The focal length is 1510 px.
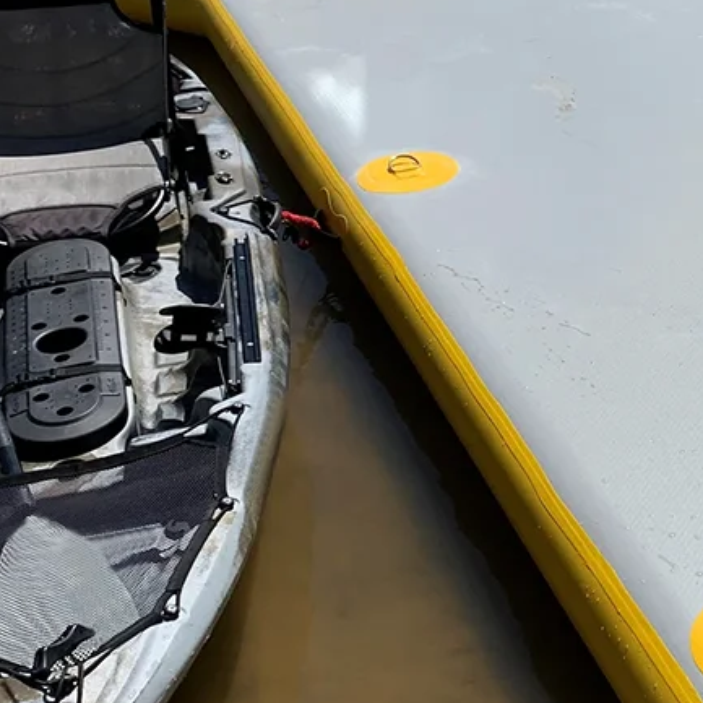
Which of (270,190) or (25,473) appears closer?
(25,473)

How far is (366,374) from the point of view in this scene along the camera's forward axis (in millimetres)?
4059

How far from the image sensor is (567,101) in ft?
15.3

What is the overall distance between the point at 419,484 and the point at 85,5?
1.73m

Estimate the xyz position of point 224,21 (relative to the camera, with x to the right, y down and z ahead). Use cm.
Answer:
(-47, -123, 562)

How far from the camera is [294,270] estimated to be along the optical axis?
4527 mm

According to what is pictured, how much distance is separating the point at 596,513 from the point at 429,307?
2.94ft

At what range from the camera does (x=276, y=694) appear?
3150 millimetres

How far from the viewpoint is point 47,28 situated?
14.1 feet

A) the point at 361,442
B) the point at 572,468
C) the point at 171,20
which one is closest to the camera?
the point at 572,468

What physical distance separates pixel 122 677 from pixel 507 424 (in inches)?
40.9

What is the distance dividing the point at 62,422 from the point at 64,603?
2.10ft

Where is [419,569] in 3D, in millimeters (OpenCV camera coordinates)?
(154, 474, 3410)

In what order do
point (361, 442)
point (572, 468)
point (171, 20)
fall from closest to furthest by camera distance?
point (572, 468), point (361, 442), point (171, 20)

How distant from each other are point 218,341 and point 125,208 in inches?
29.4

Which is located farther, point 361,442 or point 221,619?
point 361,442

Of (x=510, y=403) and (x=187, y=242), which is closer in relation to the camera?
(x=510, y=403)

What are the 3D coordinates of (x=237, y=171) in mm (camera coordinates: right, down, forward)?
(-313, -498, 4200)

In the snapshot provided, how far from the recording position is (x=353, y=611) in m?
3.32

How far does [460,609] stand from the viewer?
330 centimetres

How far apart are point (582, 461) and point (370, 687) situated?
616 millimetres

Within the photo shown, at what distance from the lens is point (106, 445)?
3.33 metres

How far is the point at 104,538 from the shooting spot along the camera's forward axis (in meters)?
2.93
